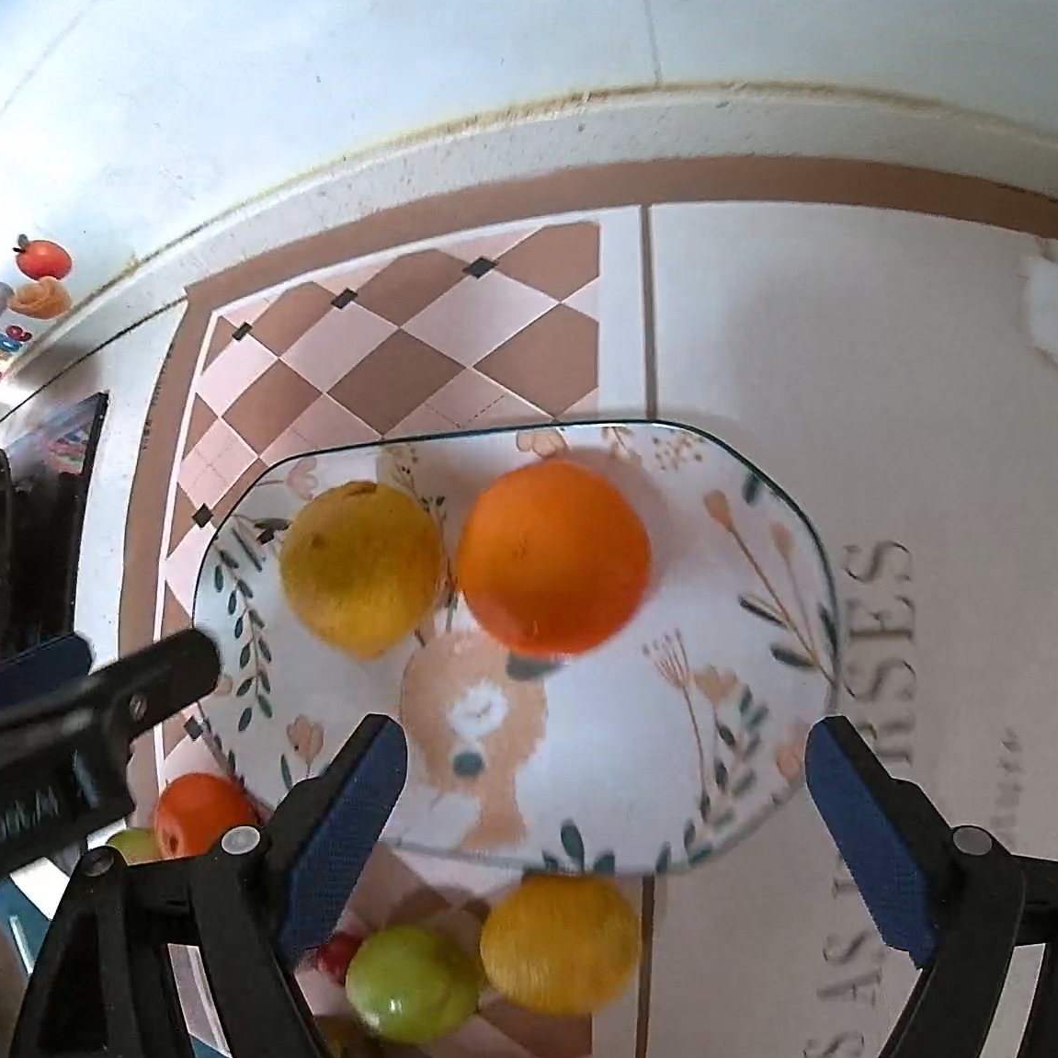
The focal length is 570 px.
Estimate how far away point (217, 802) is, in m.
0.204
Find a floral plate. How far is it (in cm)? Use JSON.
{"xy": [690, 726], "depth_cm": 19.6}
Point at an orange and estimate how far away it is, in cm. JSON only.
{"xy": [551, 556], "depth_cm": 16.4}
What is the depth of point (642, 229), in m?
0.238
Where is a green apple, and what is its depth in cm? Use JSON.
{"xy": [409, 984], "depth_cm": 16.4}
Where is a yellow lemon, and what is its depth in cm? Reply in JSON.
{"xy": [358, 570], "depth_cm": 16.7}
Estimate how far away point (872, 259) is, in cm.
21.7
